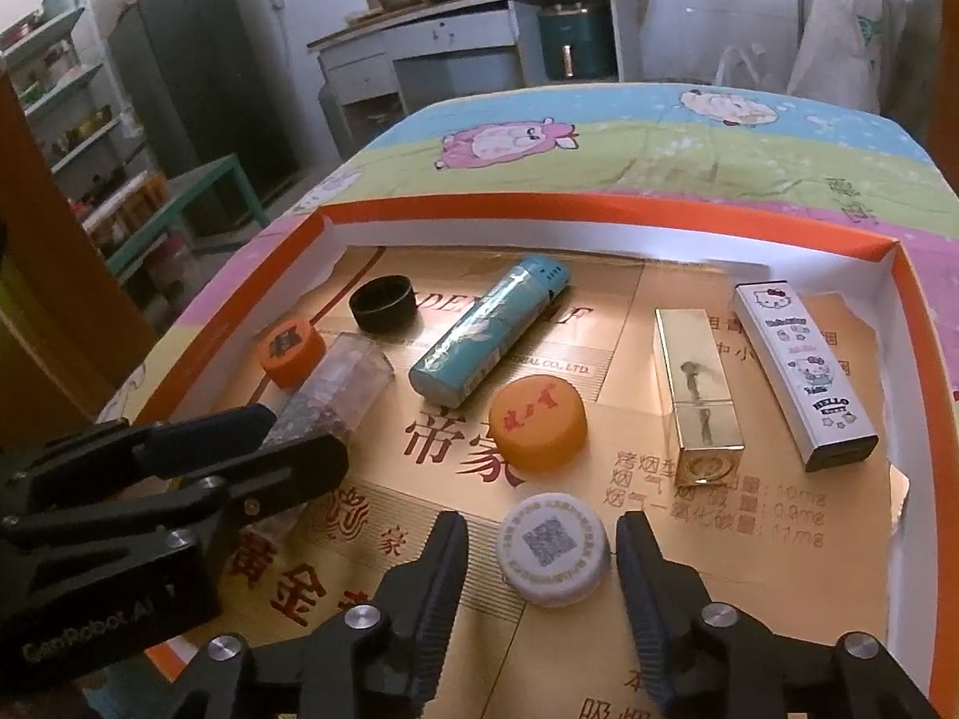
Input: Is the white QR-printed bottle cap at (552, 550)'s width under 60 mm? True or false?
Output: true
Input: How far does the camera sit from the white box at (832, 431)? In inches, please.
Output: approx. 4.9 in
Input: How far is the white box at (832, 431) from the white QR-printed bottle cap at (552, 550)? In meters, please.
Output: approx. 0.089 m
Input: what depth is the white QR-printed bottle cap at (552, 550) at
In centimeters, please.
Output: approx. 11.7 cm
